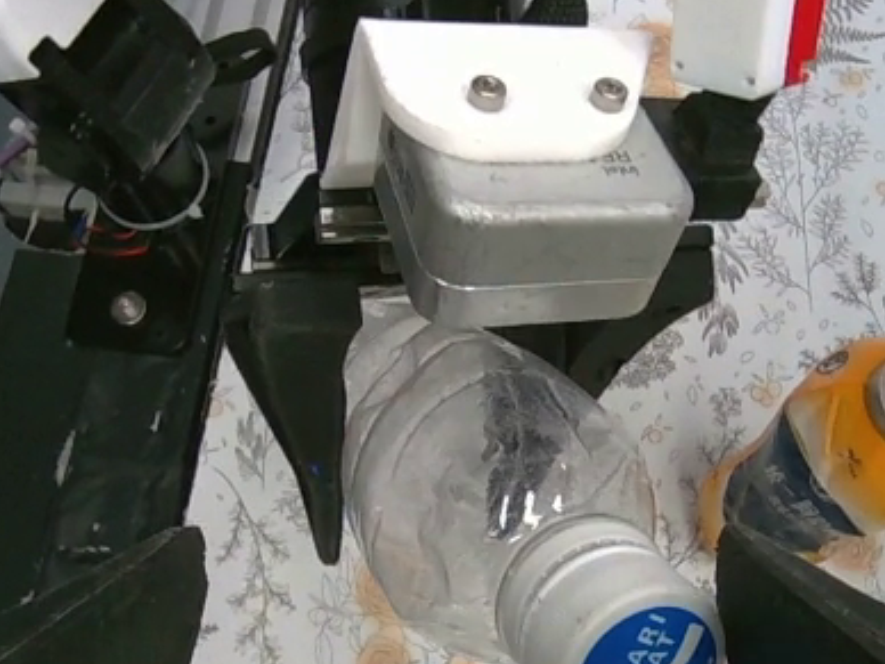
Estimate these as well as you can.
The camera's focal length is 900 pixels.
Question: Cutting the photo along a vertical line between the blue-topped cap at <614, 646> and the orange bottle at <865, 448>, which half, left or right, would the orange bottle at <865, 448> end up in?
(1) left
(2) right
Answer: 2

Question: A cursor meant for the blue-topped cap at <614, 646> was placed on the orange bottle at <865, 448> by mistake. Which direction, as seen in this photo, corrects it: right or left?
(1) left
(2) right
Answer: 1

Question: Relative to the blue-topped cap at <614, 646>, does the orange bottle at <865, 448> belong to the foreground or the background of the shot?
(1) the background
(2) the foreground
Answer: 1

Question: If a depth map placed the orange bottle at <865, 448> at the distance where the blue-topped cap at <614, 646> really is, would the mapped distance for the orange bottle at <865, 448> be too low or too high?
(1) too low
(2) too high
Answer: 1

